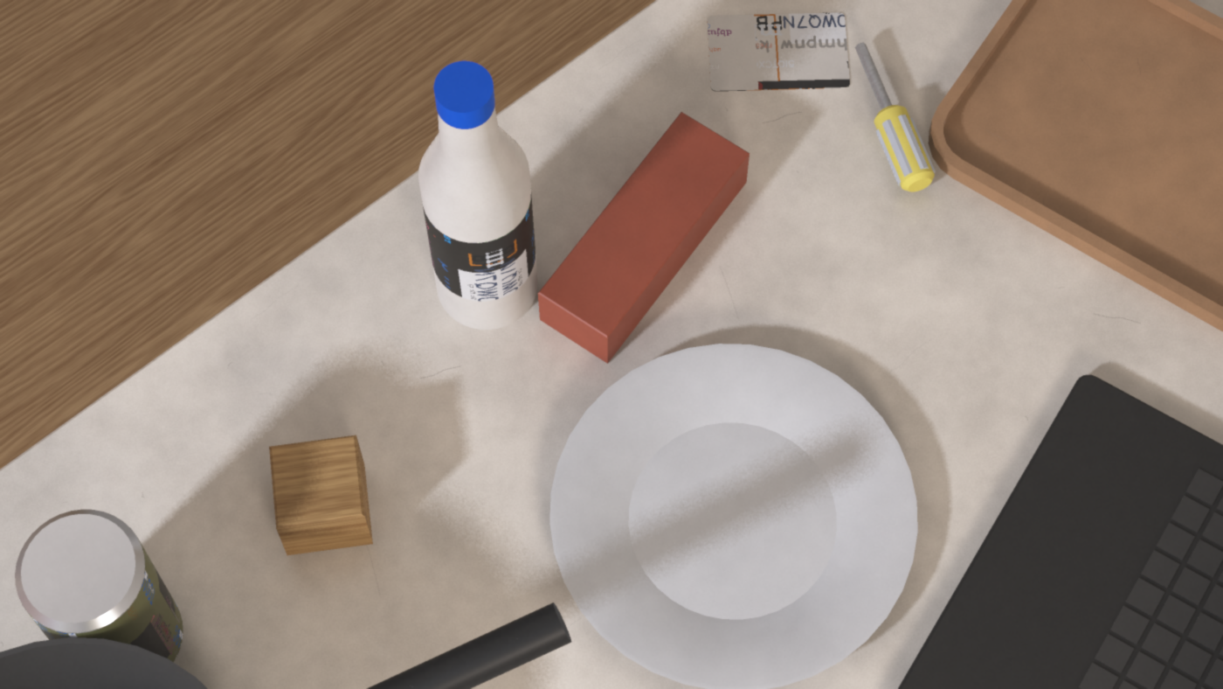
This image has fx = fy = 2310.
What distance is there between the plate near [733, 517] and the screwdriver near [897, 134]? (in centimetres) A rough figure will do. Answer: 26
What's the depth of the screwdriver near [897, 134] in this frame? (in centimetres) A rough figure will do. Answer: 139
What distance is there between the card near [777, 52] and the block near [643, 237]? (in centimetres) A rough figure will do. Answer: 17
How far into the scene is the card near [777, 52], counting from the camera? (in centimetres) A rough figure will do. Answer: 143
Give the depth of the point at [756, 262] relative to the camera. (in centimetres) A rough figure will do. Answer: 138
